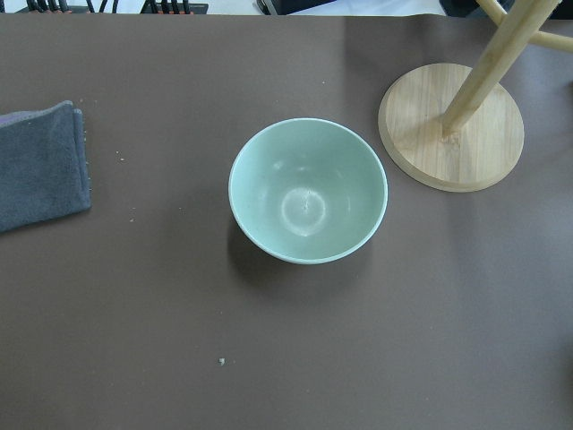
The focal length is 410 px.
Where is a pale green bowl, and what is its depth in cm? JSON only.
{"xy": [309, 187], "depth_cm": 39.6}
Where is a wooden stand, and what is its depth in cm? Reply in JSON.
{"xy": [450, 124], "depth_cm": 41.2}
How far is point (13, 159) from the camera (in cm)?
40.6
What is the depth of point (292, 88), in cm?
45.2
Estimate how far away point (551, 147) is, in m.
0.43
